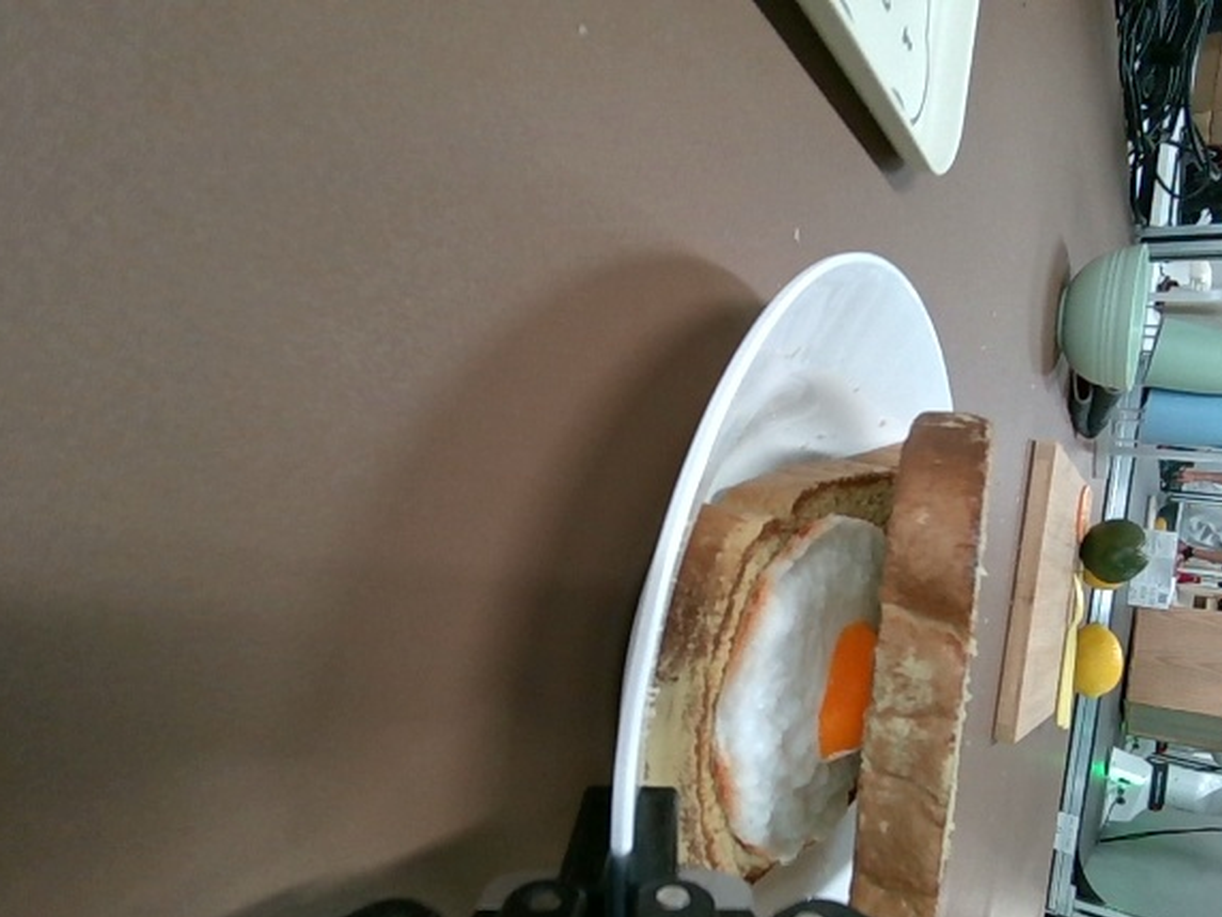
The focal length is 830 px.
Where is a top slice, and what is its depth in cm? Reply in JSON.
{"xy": [930, 642], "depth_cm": 16.4}
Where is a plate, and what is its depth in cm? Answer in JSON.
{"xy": [812, 375], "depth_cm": 21.7}
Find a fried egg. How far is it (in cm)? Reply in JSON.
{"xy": [812, 685], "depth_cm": 18.1}
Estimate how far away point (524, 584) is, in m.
0.159
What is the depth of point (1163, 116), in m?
1.030
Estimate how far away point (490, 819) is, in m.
0.158
